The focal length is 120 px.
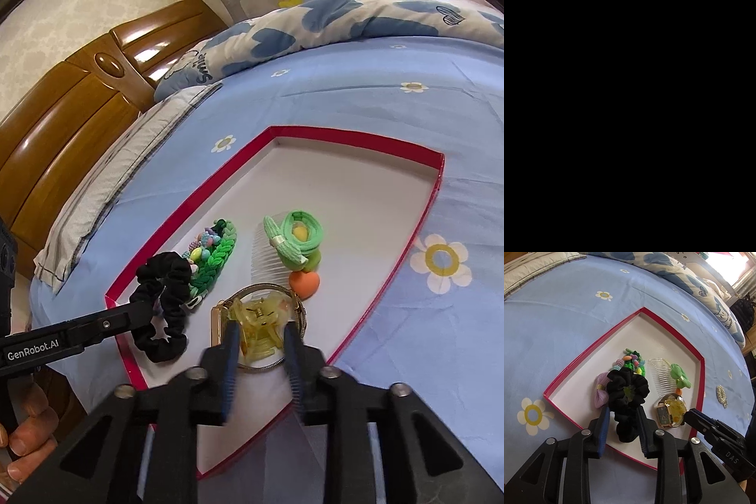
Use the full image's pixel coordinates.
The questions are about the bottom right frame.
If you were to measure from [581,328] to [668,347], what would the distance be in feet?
0.636

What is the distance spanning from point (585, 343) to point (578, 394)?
0.084 metres

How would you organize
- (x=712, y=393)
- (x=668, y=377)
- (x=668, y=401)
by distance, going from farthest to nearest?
(x=712, y=393)
(x=668, y=377)
(x=668, y=401)

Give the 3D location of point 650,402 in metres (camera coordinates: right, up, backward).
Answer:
(0.033, -0.038, -0.185)

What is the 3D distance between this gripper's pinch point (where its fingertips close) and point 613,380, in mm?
36

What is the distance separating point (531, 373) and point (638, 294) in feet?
1.207

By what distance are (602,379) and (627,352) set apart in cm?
8.0

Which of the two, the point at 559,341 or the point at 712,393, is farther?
the point at 712,393

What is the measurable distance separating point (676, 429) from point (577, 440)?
17.2 cm

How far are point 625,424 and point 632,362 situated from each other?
0.097m

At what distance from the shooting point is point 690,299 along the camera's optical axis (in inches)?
23.29

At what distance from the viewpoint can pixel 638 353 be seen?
0.199 m

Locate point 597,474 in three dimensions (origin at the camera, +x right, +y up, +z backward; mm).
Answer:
(-37, -120, -108)

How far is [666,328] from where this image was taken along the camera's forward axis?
27.8cm

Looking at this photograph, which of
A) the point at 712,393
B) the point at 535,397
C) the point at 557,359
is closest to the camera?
the point at 535,397

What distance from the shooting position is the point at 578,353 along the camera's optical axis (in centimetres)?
16.7

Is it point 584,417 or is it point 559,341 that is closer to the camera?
point 584,417

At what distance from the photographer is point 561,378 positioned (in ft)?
0.400

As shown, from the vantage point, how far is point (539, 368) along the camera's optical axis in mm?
131

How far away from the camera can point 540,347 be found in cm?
14.3

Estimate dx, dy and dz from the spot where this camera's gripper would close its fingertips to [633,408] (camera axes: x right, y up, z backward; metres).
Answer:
(0.013, 0.003, -0.003)

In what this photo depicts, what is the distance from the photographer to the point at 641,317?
270 millimetres

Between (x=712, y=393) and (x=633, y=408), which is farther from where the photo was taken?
(x=712, y=393)

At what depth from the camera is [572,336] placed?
174mm

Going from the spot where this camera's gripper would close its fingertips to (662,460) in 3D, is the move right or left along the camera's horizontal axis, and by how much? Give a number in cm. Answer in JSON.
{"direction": "right", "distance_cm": 2.7}

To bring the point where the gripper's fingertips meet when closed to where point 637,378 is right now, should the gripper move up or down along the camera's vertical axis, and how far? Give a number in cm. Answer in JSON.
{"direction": "up", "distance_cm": 3.7}

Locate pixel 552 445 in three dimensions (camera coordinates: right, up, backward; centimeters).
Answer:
(-5.1, -4.5, -5.7)
